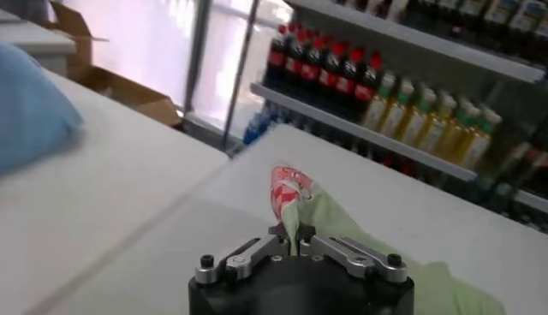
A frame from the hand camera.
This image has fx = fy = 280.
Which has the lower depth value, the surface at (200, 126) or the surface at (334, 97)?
It looks like the surface at (334, 97) is nearer.

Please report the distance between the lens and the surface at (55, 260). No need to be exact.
I'd estimate 243 mm.

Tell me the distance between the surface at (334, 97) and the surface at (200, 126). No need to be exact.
That's roughly 1327 mm.

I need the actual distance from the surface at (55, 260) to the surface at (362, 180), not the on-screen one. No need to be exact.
About 460 mm, straight-line.

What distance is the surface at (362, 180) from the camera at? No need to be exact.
I'd estimate 530 mm.

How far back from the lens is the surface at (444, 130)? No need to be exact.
Roughly 977 mm from the viewpoint.

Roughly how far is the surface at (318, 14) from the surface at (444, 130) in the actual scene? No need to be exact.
736 mm or so.

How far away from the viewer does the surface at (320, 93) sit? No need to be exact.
Around 1078 mm.

